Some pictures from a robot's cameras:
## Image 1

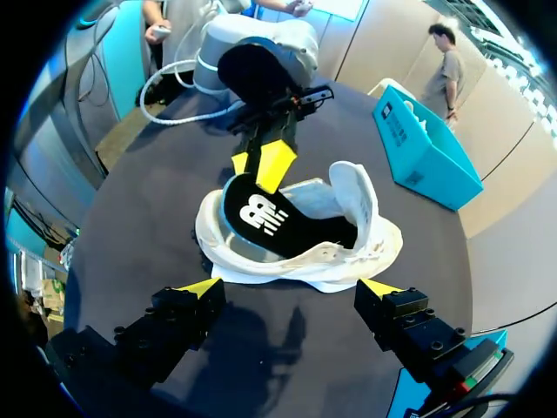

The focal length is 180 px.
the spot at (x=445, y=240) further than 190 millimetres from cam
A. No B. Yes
B. Yes

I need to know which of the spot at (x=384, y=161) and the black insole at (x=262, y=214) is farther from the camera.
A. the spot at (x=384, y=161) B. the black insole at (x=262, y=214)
A. the spot at (x=384, y=161)

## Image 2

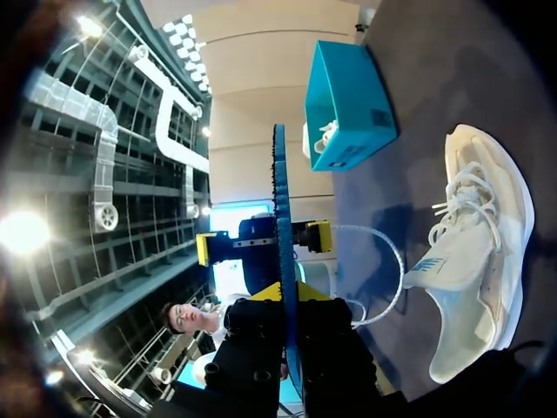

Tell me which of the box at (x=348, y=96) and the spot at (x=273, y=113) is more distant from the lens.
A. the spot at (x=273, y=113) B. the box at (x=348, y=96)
A. the spot at (x=273, y=113)

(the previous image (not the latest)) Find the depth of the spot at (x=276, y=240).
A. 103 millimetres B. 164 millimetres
B. 164 millimetres

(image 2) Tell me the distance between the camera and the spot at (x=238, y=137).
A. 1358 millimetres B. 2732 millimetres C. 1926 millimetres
C. 1926 millimetres

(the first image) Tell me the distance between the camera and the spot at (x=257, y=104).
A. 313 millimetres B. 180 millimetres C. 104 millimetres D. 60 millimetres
B. 180 millimetres

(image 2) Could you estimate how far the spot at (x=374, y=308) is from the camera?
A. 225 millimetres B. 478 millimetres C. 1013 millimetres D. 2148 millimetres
B. 478 millimetres

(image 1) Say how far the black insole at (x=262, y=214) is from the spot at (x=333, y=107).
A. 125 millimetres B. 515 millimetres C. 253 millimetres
B. 515 millimetres

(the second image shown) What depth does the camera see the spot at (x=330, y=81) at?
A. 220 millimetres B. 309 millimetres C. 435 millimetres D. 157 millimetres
B. 309 millimetres

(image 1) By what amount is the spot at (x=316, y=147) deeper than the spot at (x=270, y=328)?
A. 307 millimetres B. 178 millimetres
B. 178 millimetres

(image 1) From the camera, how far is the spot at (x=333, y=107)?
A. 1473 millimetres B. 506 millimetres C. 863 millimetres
B. 506 millimetres

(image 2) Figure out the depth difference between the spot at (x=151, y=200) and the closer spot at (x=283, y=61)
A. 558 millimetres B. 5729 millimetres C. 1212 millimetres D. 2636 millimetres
D. 2636 millimetres

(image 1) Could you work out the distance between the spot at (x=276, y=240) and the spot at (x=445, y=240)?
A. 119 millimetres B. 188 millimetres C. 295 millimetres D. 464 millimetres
D. 464 millimetres

